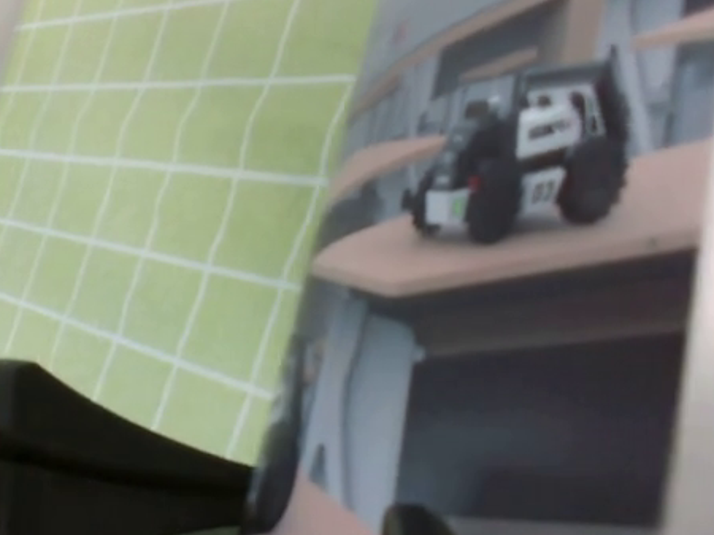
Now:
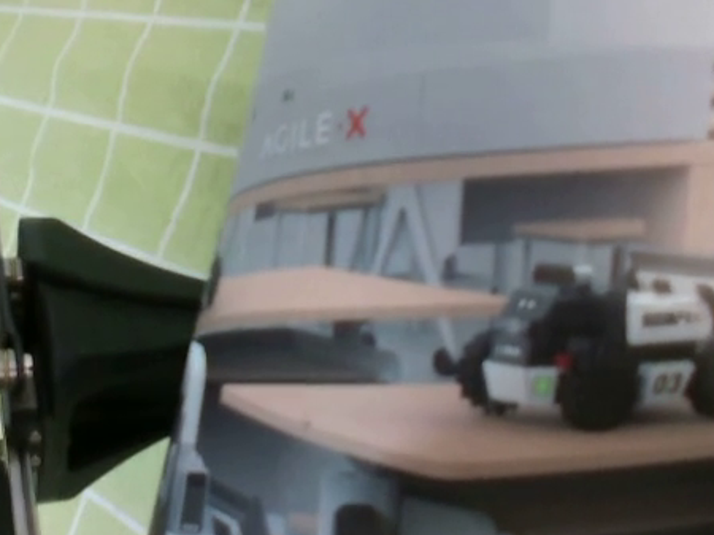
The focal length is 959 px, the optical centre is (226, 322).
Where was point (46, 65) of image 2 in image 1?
[169, 129]
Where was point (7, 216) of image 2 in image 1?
[132, 262]
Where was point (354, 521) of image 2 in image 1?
on the gripper
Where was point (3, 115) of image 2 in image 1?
[127, 175]
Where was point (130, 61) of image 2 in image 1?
[250, 117]
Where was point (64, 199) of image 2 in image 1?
[188, 241]
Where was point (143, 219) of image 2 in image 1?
[267, 250]
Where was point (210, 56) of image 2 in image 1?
[327, 105]
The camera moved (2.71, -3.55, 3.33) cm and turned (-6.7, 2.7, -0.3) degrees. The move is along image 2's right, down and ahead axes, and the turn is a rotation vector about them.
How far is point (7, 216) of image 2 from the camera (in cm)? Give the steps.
Match in image 1: (132, 262)
Lens distortion: small
Corrected for the turn = (132, 262) rotated by (6.7, -2.7, 0.3) degrees = (85, 147)
Parallax in x = 85 - 7 = 78 px
Pixels from centre = 85 - 226 = -141 px
Depth = (focal length × move right - pixels from centre × move ahead) / parallax = (959 × 2.71 - (-141) × 3.33) / 78 = (2598.89 - (-469.53)) / 78 = 3068.42 / 78 = 39.3 cm
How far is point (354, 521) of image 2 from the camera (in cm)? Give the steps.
Match in image 1: it moves with the camera, so can't triangulate
Depth ≈ 10.9 cm
